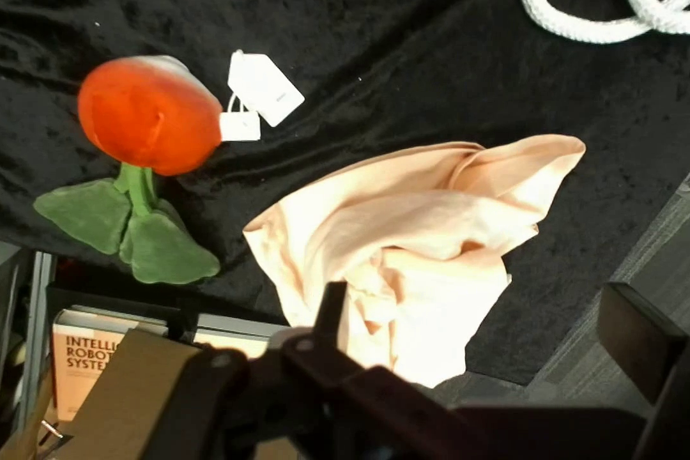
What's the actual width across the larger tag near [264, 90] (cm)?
It's about 3.7cm across.

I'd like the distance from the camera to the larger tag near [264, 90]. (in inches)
Roughly 13.5in.

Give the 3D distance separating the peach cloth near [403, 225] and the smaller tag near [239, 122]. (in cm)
The distance is about 13.6cm.

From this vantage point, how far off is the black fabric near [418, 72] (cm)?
Approximately 34.3cm.

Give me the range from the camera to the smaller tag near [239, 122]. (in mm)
It's roughly 326mm from the lens.

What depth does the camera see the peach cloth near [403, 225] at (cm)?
33.8cm, roughly.

